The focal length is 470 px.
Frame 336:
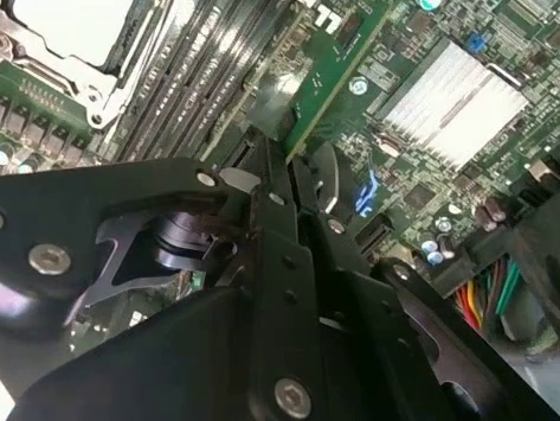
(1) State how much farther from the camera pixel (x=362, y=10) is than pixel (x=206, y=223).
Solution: ~2.8 inches
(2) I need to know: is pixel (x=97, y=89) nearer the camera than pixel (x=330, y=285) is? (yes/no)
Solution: No
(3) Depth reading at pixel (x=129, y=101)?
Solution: ~8.4 inches
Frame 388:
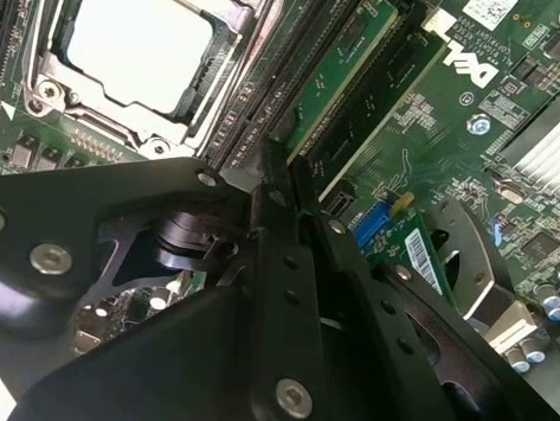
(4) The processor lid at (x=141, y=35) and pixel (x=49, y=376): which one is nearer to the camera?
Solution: Pixel (x=49, y=376)
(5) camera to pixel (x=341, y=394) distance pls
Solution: ~3.1 inches
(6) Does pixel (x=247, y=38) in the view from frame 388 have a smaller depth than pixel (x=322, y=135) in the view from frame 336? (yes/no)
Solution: Yes
